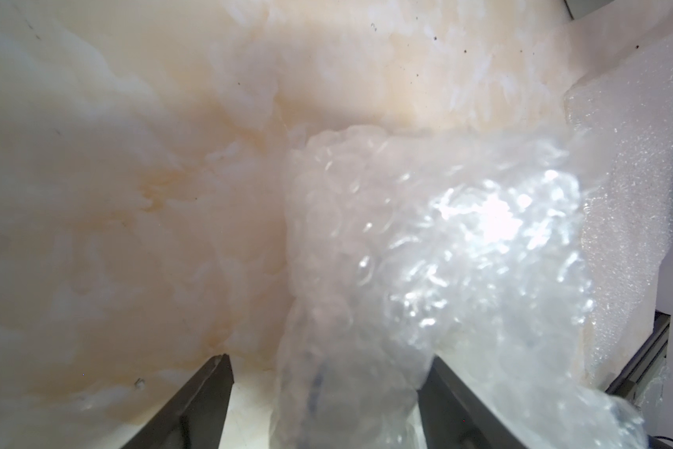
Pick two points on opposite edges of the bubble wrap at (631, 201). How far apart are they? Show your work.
Physical size: about 37.4 cm
Endpoints: (631, 55), (631, 356)
Size in pixels = 356 - 55 = 301 px
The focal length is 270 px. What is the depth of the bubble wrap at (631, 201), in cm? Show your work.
Distance = focal length * physical size / size in pixels = 270 * 37.4 / 301 = 33.5 cm
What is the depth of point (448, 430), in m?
0.076
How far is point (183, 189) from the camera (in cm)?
9.1
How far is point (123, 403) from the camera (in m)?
0.088
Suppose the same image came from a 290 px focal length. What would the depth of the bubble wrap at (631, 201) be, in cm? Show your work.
Distance = focal length * physical size / size in pixels = 290 * 37.4 / 301 = 36.0 cm
